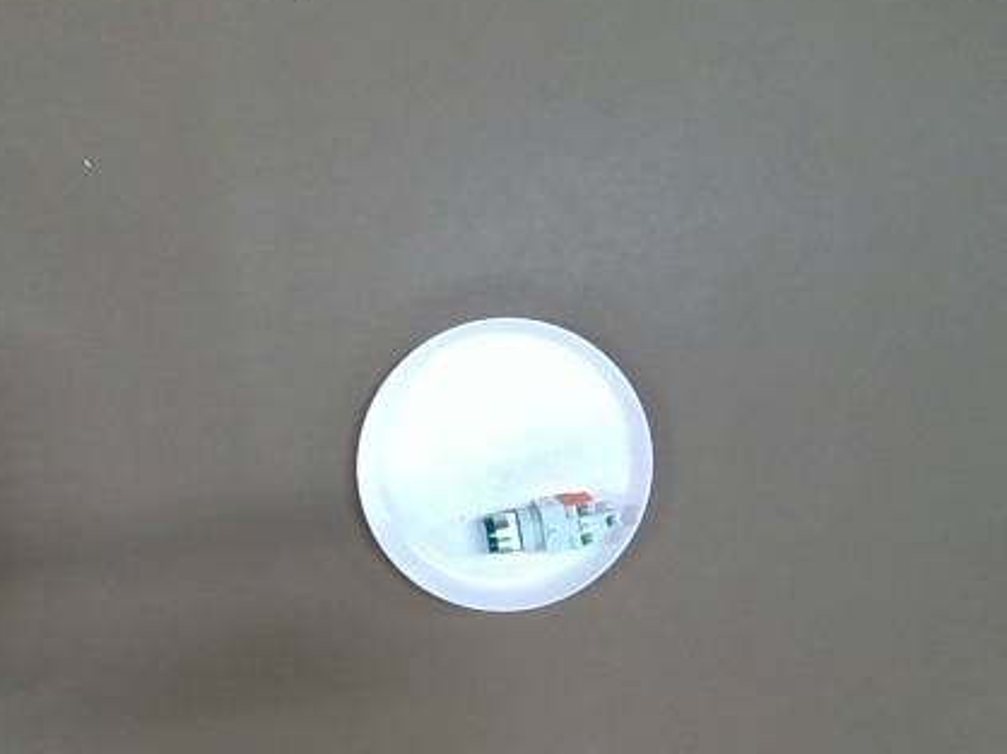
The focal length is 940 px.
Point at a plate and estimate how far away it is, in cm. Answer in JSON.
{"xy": [502, 413], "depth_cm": 59.3}
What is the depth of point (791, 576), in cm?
60.9
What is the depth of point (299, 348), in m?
0.593
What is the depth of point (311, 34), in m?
0.563
